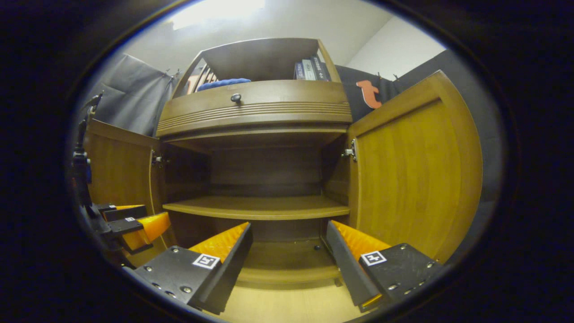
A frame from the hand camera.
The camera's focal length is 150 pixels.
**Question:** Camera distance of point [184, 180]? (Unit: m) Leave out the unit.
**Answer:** 0.434

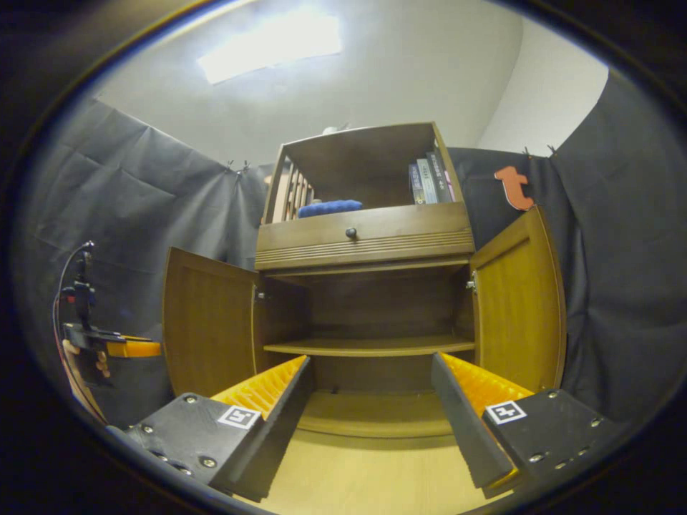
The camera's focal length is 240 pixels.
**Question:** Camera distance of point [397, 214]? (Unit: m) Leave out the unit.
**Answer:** 0.514

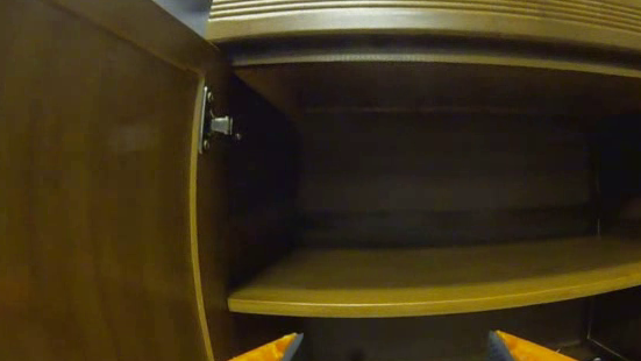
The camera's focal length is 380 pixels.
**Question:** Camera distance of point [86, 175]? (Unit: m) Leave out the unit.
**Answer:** 0.150

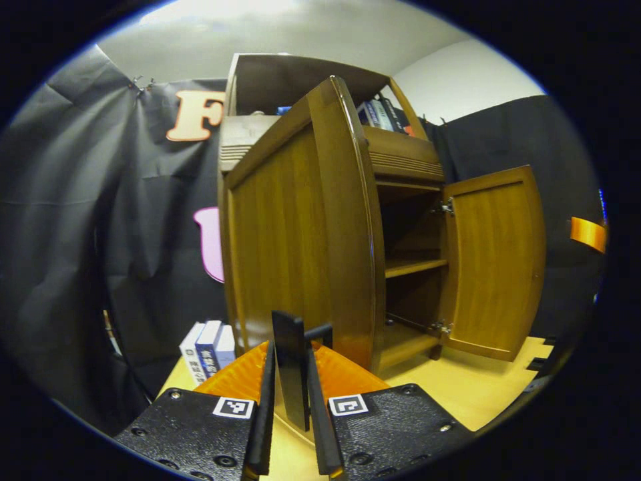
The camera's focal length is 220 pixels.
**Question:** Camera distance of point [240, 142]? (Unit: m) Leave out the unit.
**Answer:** 0.317

